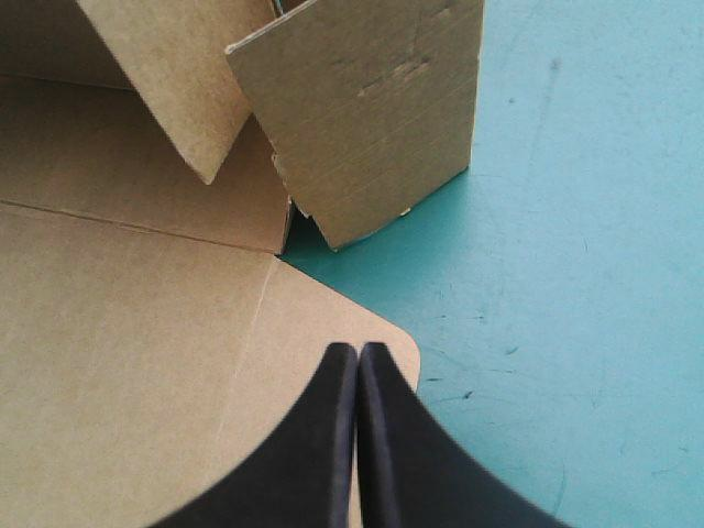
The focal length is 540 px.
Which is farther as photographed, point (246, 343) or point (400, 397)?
point (246, 343)

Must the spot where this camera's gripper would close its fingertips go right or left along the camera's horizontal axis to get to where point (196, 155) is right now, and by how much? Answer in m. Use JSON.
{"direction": "left", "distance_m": 0.068}

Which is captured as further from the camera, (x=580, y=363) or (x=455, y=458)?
(x=580, y=363)

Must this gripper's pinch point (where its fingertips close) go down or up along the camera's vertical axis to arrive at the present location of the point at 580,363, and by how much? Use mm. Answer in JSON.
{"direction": "down", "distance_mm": 33}

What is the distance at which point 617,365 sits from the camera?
0.282 m

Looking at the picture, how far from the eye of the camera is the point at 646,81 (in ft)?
1.099

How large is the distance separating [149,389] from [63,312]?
0.249 ft

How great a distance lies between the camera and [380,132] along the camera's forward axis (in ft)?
0.813

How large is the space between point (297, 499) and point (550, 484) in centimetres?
24.5

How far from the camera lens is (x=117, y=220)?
13.69 inches

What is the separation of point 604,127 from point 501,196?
0.076 m

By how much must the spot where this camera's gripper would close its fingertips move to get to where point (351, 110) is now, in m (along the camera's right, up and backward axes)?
(-0.001, 0.085, -0.103)

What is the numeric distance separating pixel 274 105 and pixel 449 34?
0.078 metres

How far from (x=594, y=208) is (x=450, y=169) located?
0.277 ft

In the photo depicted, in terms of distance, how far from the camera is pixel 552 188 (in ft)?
1.050

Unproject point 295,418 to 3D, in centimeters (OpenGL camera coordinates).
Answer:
(-0.9, -2.8, -8.6)

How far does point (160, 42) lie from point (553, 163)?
230 mm

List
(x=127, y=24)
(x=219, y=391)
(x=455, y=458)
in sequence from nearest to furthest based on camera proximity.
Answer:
(x=455, y=458) → (x=127, y=24) → (x=219, y=391)

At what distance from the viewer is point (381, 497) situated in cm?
6.7

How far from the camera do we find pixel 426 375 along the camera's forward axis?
0.293 metres

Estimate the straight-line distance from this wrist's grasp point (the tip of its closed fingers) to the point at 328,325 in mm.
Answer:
186

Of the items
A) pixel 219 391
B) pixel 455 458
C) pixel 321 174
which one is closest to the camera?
pixel 455 458

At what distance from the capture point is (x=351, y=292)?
315 millimetres

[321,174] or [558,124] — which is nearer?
[321,174]

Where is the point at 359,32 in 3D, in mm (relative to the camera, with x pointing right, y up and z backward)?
(3, 73, -194)

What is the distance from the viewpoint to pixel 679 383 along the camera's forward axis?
275 millimetres

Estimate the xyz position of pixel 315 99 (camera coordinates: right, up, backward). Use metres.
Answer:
(-0.014, 0.053, -0.209)
